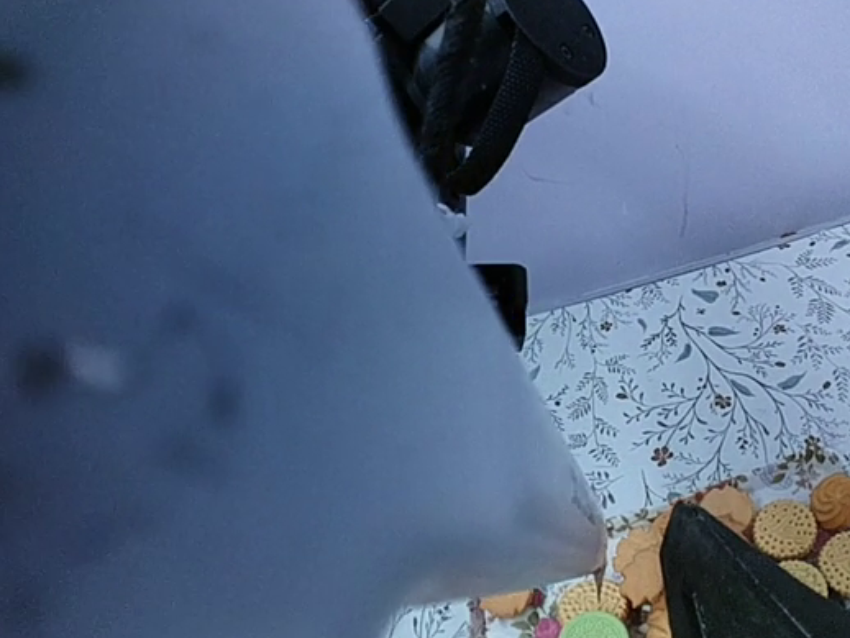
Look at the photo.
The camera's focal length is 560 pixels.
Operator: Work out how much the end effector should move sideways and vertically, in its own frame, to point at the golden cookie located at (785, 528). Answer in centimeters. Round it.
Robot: right: 24 cm / down: 20 cm
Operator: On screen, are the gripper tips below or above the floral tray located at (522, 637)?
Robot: above
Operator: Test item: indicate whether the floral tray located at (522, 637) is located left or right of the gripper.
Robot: right
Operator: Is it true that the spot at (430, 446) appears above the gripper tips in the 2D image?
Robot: yes
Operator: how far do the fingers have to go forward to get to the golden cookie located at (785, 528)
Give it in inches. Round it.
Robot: around 5 in
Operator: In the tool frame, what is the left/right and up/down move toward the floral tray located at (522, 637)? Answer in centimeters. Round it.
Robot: right: 6 cm / down: 28 cm
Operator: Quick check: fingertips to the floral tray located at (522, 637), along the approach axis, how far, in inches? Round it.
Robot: around 5 in
